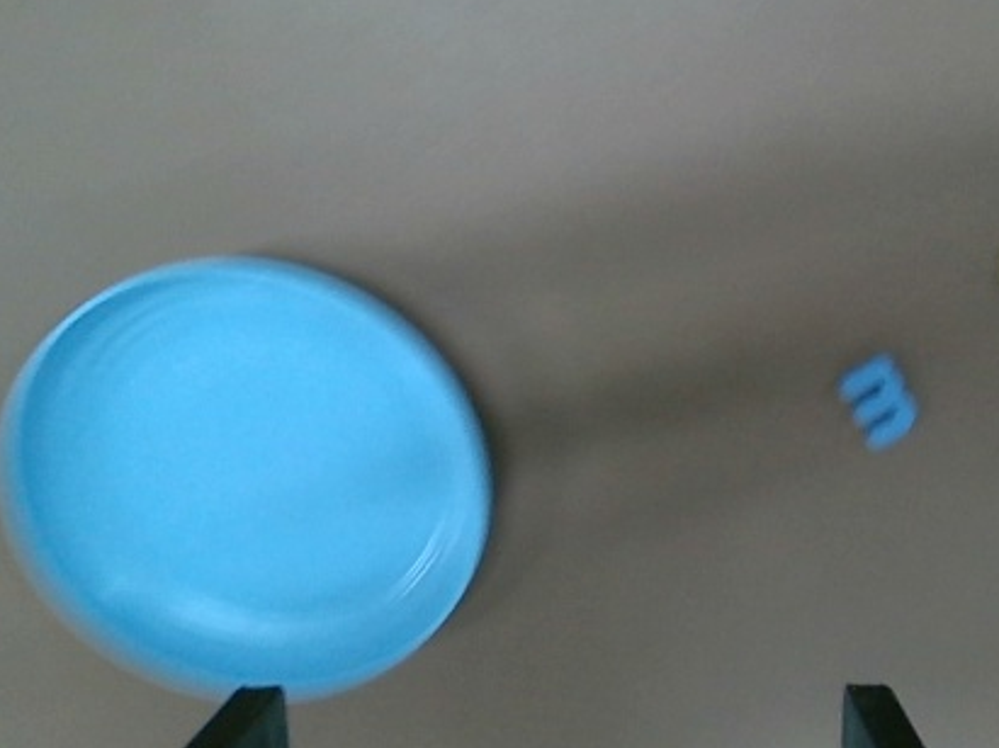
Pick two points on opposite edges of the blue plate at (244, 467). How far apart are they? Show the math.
True size ≈ 19.6 cm
Edge pixels: (78, 311), (415, 647)
Size in pixels = √((415 − 78)² + (647 − 311)²) = 476 px
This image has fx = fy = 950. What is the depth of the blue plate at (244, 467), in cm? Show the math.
Depth = focal length × true size / size in pixels = 950 × 19.6 / 476 = 39.1 cm
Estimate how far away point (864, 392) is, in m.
0.413
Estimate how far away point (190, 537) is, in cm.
41.3
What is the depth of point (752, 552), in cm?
43.6
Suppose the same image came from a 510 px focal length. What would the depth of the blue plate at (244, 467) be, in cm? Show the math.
Depth = focal length × true size / size in pixels = 510 × 19.6 / 476 = 21.0 cm
